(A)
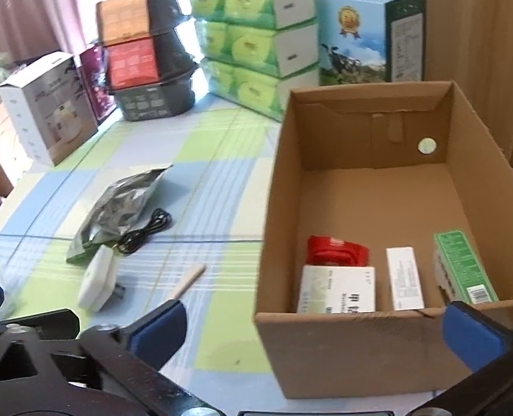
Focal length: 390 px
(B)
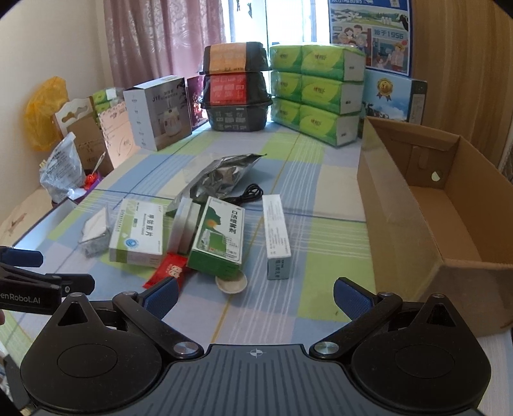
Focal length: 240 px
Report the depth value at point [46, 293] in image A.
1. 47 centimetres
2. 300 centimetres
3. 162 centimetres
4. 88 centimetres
1
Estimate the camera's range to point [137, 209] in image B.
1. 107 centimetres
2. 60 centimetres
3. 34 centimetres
3
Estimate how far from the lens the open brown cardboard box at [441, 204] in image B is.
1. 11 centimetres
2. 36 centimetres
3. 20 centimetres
2
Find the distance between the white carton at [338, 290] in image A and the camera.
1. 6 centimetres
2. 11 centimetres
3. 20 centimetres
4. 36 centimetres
4
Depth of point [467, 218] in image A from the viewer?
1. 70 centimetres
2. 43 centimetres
2
